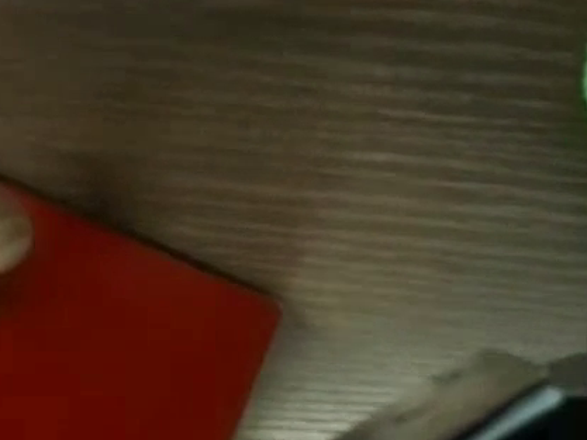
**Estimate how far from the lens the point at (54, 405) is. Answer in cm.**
Approximately 18.9 centimeters.

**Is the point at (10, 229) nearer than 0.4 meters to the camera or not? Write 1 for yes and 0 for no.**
1

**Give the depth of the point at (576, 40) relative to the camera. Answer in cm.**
It's roughly 19.7 centimeters from the lens.

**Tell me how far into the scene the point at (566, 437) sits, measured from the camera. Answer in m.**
Around 0.118 meters.

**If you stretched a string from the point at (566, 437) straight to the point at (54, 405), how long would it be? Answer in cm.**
It comes to 10.1 centimeters.

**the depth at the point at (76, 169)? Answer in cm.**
Close to 23.6 centimeters.

